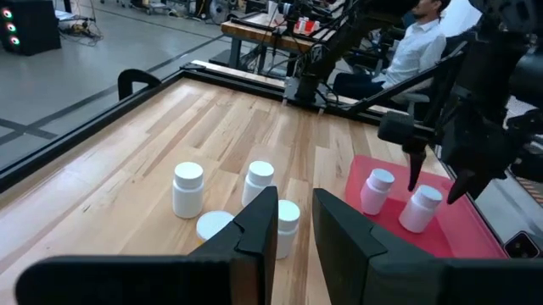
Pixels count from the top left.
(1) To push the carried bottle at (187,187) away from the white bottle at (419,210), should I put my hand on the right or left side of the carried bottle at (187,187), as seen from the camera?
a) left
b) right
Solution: b
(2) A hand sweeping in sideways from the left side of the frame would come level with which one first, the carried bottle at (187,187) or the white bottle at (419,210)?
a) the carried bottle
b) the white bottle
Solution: a
